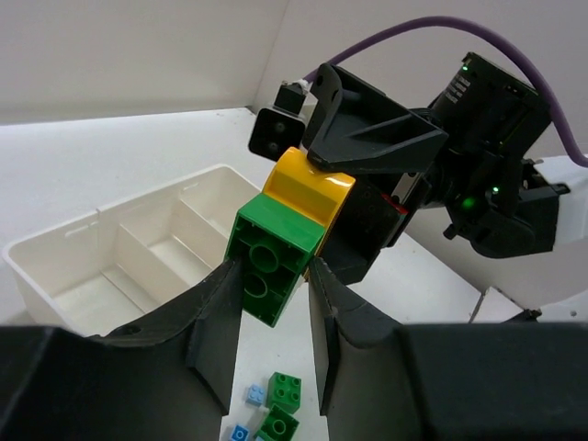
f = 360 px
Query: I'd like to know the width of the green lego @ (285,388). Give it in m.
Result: 0.035 meters
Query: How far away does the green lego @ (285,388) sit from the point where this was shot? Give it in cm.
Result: 37.4 centimeters
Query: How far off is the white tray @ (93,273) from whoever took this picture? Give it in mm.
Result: 398 millimeters
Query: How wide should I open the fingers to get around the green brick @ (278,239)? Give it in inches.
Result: 1.2 inches
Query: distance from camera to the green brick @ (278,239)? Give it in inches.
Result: 5.5 inches
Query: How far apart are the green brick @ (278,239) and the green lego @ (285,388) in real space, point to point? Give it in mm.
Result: 287 millimeters
